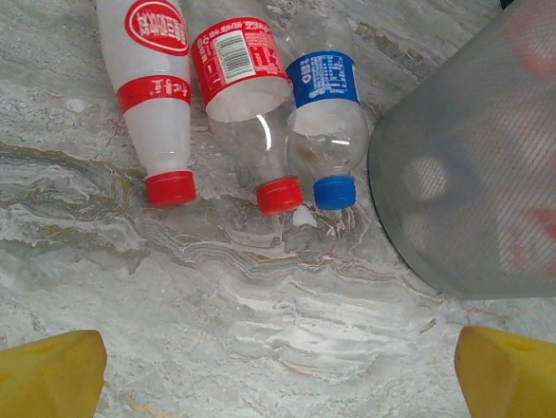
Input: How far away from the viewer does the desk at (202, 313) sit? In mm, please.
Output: 240 mm
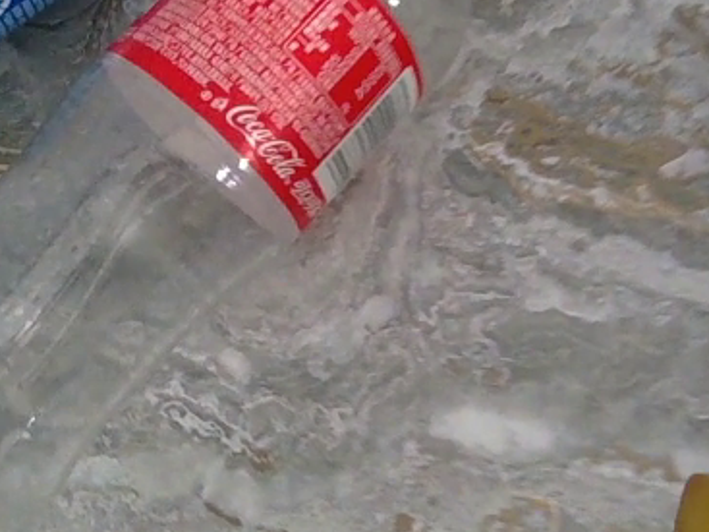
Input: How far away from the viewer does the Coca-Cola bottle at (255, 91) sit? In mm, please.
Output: 152 mm
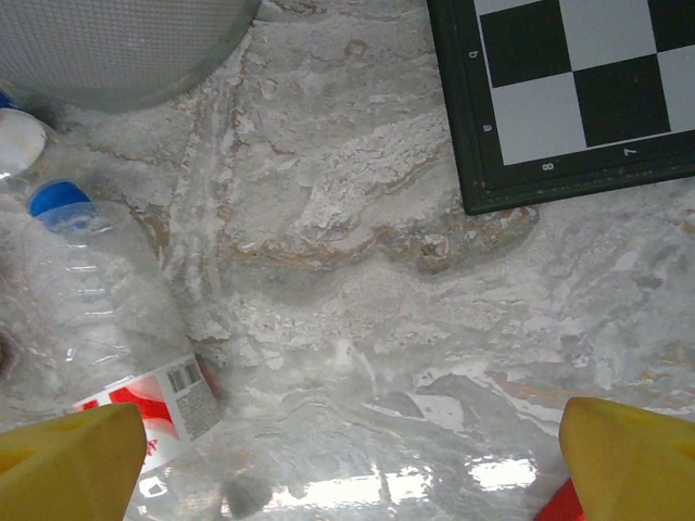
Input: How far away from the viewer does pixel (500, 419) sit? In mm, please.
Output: 255 mm
